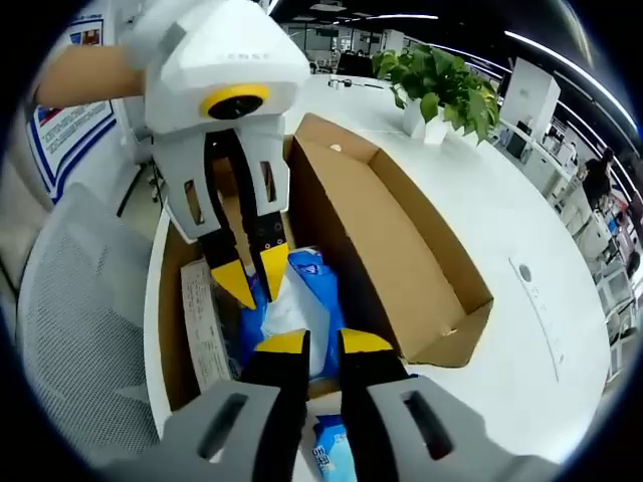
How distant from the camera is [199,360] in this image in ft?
0.375

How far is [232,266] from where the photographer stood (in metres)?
0.125

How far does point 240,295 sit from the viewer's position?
0.439 ft

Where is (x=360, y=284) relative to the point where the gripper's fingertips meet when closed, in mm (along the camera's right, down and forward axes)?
(17, -20, 26)

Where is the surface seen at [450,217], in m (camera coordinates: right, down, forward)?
(0.225, -0.035, 0.322)

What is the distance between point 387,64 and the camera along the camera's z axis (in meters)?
0.397

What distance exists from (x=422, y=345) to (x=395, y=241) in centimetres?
11.3

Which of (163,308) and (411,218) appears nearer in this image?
(163,308)

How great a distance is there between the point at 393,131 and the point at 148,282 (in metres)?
0.664

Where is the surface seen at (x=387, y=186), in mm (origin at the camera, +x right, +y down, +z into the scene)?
(103, -81, 319)

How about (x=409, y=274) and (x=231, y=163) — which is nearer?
(x=231, y=163)

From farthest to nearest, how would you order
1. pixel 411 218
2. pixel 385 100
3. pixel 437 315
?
pixel 385 100 > pixel 411 218 > pixel 437 315

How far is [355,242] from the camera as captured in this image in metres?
0.163

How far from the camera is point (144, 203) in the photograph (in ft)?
4.372

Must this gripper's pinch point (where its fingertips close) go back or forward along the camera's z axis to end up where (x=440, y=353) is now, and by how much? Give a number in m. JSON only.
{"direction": "back", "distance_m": 0.023}

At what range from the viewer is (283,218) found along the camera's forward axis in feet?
0.939

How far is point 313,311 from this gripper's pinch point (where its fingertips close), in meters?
0.032

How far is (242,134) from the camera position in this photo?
106 mm

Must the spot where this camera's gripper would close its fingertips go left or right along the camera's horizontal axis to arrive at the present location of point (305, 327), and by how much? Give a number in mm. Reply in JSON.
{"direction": "left", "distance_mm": 24}

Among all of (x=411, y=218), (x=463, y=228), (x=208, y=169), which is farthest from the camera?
(x=463, y=228)

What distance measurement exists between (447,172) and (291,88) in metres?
0.479

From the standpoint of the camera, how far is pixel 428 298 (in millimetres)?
170

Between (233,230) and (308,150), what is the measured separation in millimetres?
144

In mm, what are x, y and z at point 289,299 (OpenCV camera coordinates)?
(-25, 48, 158)

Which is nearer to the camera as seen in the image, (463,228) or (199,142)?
(199,142)

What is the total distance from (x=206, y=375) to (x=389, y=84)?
172.9cm

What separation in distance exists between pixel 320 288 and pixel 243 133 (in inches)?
4.93
